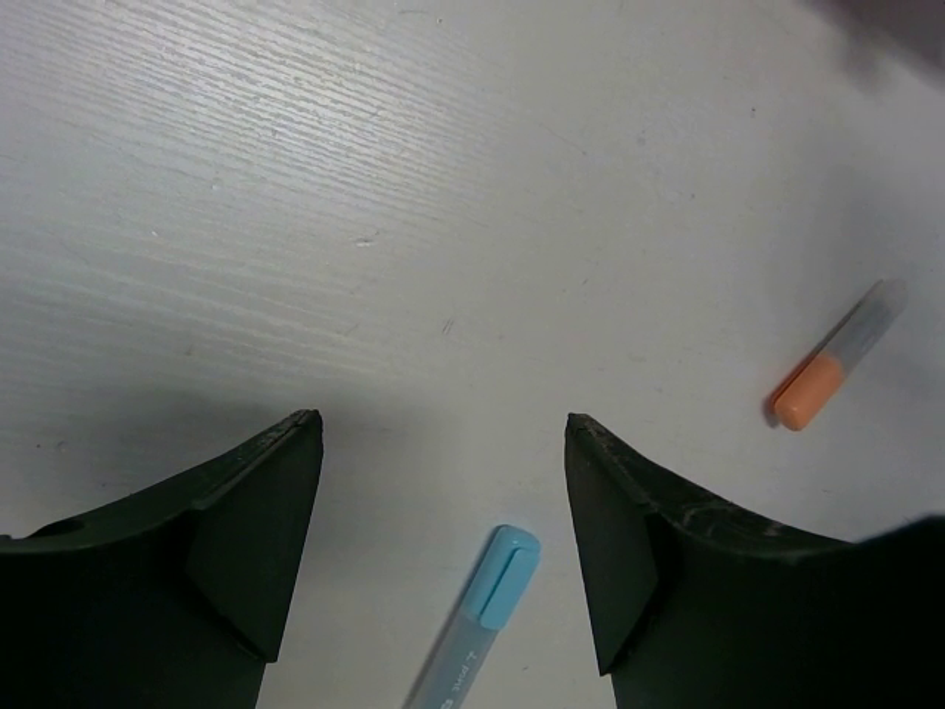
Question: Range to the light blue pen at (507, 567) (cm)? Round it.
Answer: The depth is 26 cm.

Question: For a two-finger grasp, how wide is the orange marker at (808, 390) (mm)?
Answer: 22 mm

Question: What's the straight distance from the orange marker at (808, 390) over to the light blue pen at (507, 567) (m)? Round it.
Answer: Close to 0.20 m.

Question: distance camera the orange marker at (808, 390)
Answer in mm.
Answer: I'd estimate 329 mm.

